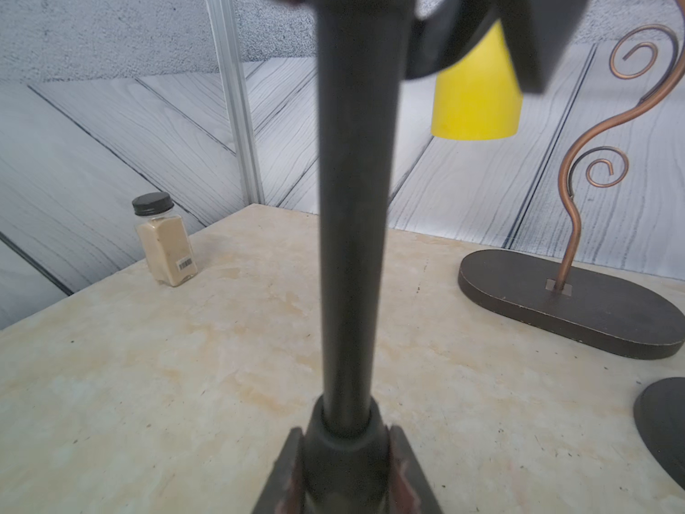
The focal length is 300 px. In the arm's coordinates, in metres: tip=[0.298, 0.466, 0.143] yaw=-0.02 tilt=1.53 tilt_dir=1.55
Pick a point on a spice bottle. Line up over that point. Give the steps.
Spice bottle: at (160, 229)
Where the gripper would land: below the image
Gap right in the image: about -0.229 m
Gap up in the image: about 0.274 m
Image right, in the arm's axes = (cos(yaw), sin(yaw)) = (cos(-0.02), sin(-0.02)) = (1.000, -0.020)
Image up, in the arm's axes = (-sin(yaw), cos(yaw)) = (0.020, 1.000)
Move = gap right * image right + gap up * image up = -0.229 * (1.000, -0.020) + 0.274 * (0.020, 1.000) = (-0.224, 0.279) m
Target = tip + move = (0.298, 0.466) + (-0.224, 0.279) = (0.074, 0.745) m
Distance to move = sqrt((-0.224)^2 + 0.279^2) = 0.358 m
Lined up before moving (within 0.02 m)? 0.358 >= 0.02, so no
